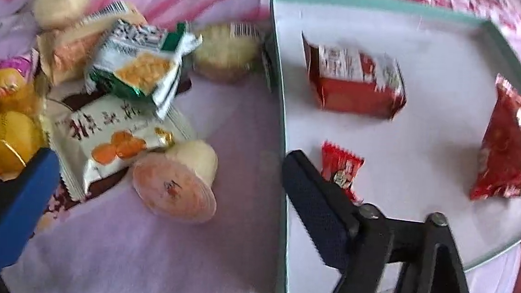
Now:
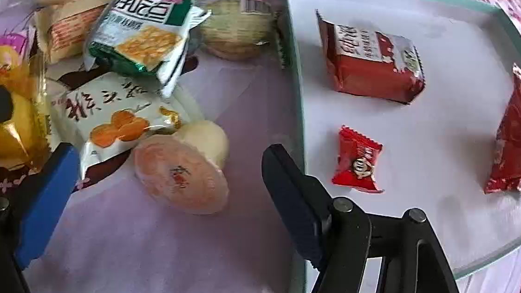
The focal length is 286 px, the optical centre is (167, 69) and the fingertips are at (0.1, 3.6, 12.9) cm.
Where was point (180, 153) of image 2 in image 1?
[173, 170]
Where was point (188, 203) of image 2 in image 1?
[180, 214]
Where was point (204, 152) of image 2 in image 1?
[194, 168]
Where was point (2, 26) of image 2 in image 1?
[6, 49]
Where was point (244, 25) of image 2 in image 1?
[234, 49]
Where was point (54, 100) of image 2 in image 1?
[57, 121]
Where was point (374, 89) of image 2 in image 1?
[355, 107]
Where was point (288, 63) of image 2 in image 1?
[274, 85]
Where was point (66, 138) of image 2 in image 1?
[70, 156]
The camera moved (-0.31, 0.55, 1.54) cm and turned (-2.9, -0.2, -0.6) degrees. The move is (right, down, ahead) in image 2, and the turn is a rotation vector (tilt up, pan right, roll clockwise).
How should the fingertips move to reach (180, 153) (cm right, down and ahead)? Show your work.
Same point in image 1: (173, 170)
Lens distortion: small
With the camera's turn undone = (173, 170) rotated by (2.9, 0.2, 0.6) degrees = (173, 154)
Parallax in x = 173 - 180 = -7 px, too small to triangulate
Depth ≈ 11.6 cm
Right of the camera = (x - centre x) × depth / focal length = (180 - 167) × 11.6 / 286 = 0.5 cm
Down from the camera = (y - centre y) × depth / focal length = (153 - 69) × 11.6 / 286 = 3.4 cm
From the fingertips = (right, down, depth) - fingertips = (0.5, 3.4, 11.6) - (0.1, 3.6, 12.9) = (0.4, -0.2, -1.3) cm
Between the fingers? yes
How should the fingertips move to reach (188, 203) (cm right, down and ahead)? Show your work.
Same point in image 1: (180, 214)
Lens distortion: too large to triangulate
Depth ≈ 12.5 cm
Right of the camera ≈ 1.0 cm
Down from the camera ≈ 6.4 cm
From the fingertips = (right, down, depth) - fingertips = (1.0, 6.4, 12.5) - (0.1, 3.6, 12.9) = (0.9, 2.8, -0.4) cm
Between the fingers? no
